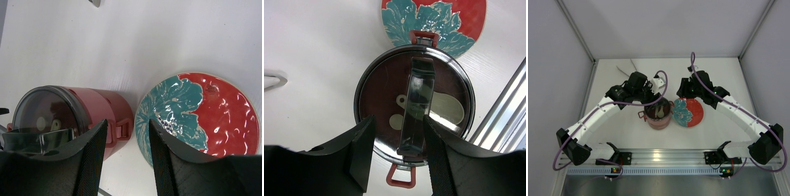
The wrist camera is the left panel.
- Work out how far the red plate near (x=229, y=118) is from the camera's viewpoint.
[A] 10.8 inches
[B] 15.2 inches
- [A]
- Guess how far the spot at (x=139, y=152) is from the lens.
[A] 7.5 inches
[B] 14.1 inches
- [B]
- The spot at (x=195, y=63) closer than the spot at (x=55, y=135)?
[A] No
[B] Yes
- [A]
- Guess how far the spot at (x=35, y=93) is from the lens.
[A] 4.8 inches
[B] 9.0 inches
[C] 16.8 inches
- [B]
- Is the spot at (x=162, y=145) in front of the spot at (x=3, y=73), as seen from the camera?
[A] No
[B] Yes
- [B]
- Estimate the distance between the camera and the spot at (x=250, y=120).
[A] 2.2 inches
[B] 6.0 inches
[C] 10.1 inches
[D] 3.6 inches
- [C]
- What's the 3D distance the red plate near (x=229, y=118) to the spot at (x=250, y=120)?
[A] 3.5 inches
[B] 1.7 inches
[C] 2.4 inches
[D] 1.2 inches
- [D]
